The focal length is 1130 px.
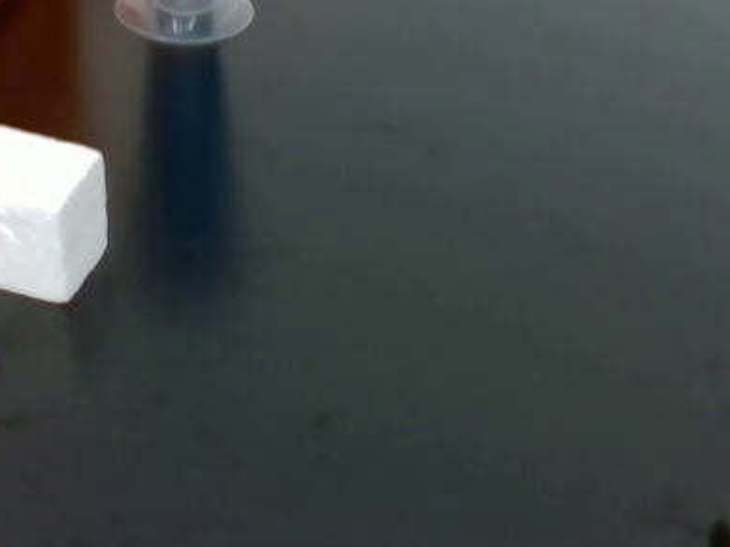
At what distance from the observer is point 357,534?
218mm

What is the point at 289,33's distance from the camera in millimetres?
358

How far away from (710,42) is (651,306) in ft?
0.490

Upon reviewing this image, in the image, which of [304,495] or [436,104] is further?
[436,104]

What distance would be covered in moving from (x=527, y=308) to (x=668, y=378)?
0.036 meters

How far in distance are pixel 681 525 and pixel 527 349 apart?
53 millimetres

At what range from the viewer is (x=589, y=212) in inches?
12.20

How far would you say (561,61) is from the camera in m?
0.371

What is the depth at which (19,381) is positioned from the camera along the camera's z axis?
9.22 inches

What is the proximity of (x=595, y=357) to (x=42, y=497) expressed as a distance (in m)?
0.128

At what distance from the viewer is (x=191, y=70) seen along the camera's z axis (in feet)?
1.097

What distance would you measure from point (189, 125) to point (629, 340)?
0.131 metres

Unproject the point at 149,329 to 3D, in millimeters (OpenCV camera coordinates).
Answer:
(-48, 12, 251)

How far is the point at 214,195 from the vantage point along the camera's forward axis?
29.2 cm

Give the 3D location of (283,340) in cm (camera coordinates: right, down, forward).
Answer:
(-1.8, 1.5, 25.5)

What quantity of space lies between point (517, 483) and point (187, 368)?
0.074m

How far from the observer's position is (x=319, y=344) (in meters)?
0.256

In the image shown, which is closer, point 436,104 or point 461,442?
point 461,442

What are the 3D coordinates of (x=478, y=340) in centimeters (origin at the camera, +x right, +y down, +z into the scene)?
(2.6, 1.6, 26.5)

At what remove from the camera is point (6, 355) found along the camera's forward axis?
0.239 m
